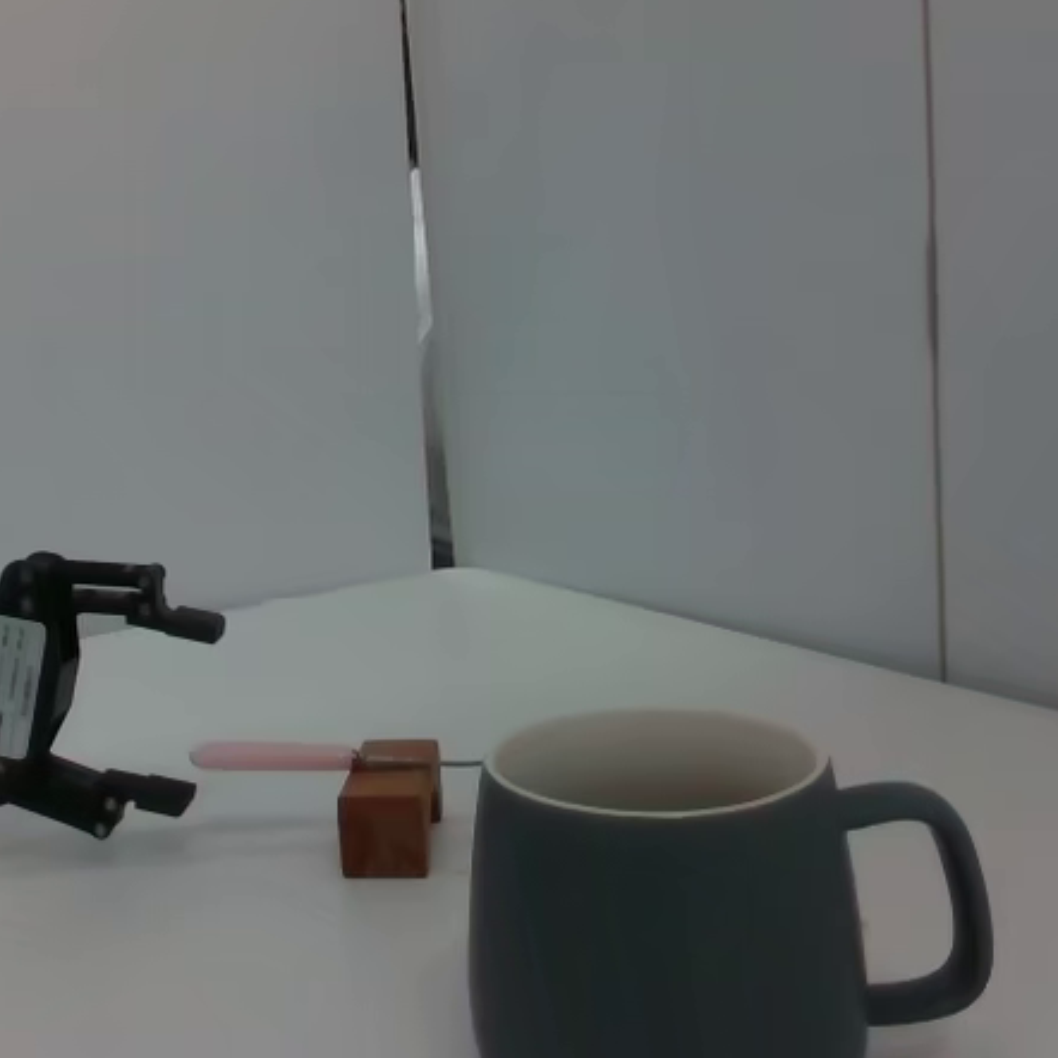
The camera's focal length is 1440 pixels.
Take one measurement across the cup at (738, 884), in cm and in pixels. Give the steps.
Real size ≈ 12.4 cm
Edges: (472, 884), (982, 884)
Size in the image = 982 − 472 = 510 px
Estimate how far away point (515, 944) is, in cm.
33.0
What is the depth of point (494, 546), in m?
1.013
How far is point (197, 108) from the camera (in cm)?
92.9
